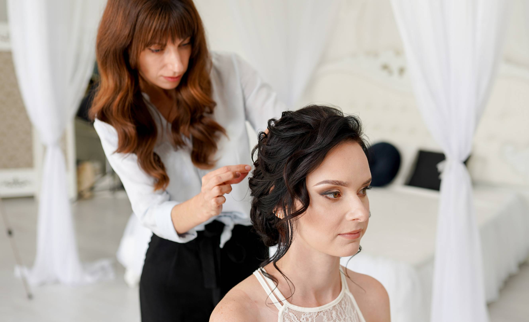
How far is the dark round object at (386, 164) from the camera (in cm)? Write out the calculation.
Edges: (383, 141), (383, 186)
Physical size ≈ 35.8 cm
Apparent size = 186 - 141 = 45 px
Focal length ≈ 480 px
Depth = focal length * physical size / apparent size = 480 * 35.8 / 45 = 381.9 cm
